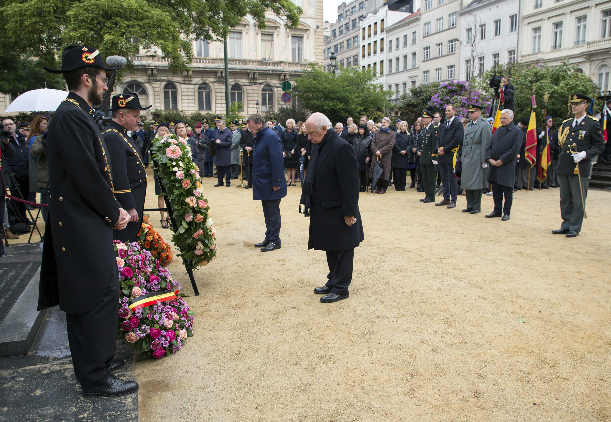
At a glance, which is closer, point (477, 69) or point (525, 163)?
point (525, 163)

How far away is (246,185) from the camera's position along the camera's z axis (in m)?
15.0

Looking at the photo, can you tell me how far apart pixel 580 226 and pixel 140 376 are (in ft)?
23.7

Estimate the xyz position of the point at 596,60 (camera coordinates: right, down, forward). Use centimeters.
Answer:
(2285, -1182, 3425)

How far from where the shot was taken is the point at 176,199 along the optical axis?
4.73 m

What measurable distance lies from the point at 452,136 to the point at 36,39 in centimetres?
1664

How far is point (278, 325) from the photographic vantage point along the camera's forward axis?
4.14m

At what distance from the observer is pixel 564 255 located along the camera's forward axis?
631 centimetres

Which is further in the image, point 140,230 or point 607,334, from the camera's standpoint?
point 140,230

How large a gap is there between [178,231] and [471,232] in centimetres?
531

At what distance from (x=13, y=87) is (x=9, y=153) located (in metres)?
20.4

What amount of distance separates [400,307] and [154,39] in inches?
614

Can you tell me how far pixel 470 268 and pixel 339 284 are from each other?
6.83 feet

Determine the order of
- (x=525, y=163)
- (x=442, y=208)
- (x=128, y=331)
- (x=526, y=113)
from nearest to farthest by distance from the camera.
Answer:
(x=128, y=331) → (x=442, y=208) → (x=525, y=163) → (x=526, y=113)

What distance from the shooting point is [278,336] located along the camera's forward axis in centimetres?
392

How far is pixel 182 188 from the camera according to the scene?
472 cm

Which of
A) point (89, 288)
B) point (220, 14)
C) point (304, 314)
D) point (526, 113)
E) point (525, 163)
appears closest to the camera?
point (89, 288)

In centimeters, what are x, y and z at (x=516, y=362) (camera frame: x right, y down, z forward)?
(164, 118, 340)

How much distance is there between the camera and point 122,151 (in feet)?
14.2

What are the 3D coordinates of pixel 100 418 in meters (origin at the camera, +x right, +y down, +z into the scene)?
(-1.27, 1.28, 2.70)

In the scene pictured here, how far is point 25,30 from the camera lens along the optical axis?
631 inches

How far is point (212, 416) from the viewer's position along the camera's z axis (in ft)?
9.12

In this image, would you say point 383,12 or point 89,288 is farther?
point 383,12
